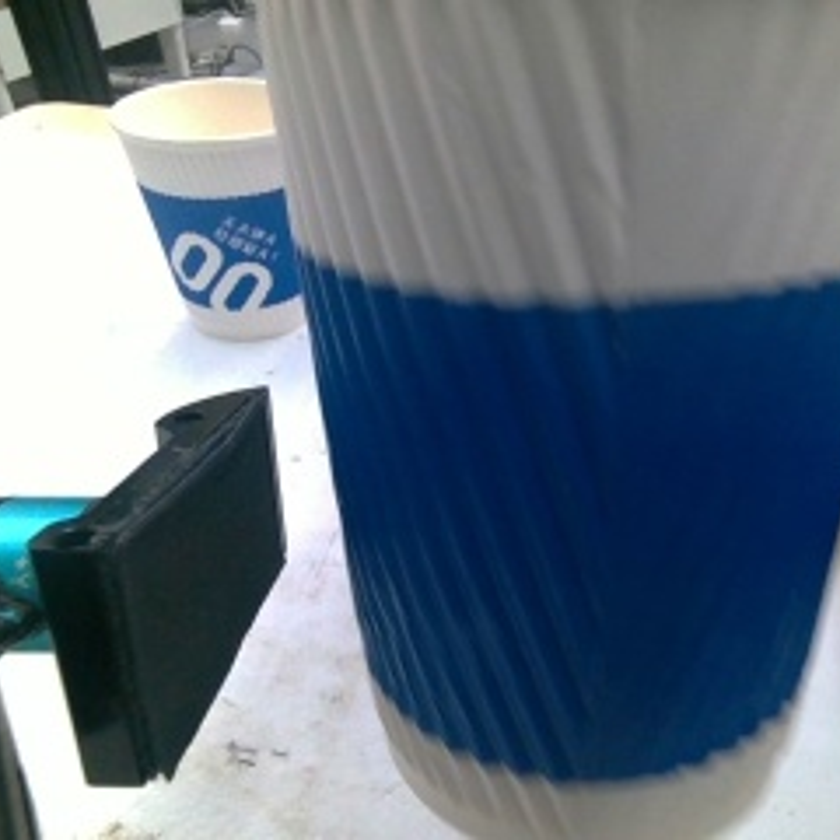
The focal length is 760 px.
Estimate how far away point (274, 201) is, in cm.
29.3
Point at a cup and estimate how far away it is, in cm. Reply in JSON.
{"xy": [225, 155], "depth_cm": 27.4}
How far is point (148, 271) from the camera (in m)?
0.377
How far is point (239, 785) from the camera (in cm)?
18.6
